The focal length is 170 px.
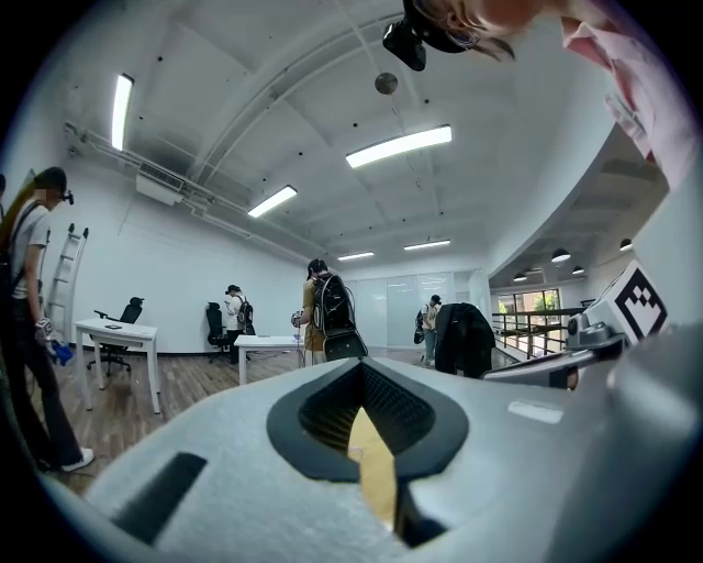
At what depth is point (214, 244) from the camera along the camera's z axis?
288.2 cm

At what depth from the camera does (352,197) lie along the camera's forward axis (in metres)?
3.44

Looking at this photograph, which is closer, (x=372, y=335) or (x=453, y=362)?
(x=453, y=362)

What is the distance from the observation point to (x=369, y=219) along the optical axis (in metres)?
4.30

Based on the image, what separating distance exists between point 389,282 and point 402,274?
0.49m

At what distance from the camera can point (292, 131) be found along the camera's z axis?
1.86 metres

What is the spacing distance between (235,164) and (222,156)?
1.045 ft

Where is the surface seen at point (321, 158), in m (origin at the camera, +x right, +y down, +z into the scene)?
(-0.563, -2.038, 2.425)

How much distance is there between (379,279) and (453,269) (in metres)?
2.31

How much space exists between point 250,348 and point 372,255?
4842 millimetres

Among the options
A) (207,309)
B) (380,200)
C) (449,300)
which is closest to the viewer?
(207,309)

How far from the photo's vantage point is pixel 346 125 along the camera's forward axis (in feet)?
6.05

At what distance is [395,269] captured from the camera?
5267mm

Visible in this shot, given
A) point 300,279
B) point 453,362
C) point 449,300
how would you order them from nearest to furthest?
point 453,362
point 449,300
point 300,279

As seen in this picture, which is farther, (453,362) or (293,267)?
(293,267)

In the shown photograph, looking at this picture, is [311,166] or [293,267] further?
[293,267]

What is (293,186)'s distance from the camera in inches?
118.79

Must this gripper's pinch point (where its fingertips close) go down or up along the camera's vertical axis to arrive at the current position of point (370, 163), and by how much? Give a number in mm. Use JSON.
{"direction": "up", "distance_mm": 2075}

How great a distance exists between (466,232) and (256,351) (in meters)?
6.62

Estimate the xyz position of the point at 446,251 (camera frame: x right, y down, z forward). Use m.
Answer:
(2.834, -0.857, 4.701)

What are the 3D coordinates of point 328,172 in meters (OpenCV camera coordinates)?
(-0.471, -1.973, 2.731)

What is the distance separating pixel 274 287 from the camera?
414.7cm

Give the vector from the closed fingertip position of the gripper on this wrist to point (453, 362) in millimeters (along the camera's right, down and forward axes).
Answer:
(698, 545, 904)

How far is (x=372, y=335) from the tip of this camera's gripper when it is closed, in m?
5.33

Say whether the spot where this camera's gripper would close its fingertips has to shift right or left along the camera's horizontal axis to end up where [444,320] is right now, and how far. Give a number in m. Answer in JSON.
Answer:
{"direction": "right", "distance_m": 0.646}

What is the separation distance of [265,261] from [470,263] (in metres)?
5.77

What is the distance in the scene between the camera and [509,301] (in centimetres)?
523.3
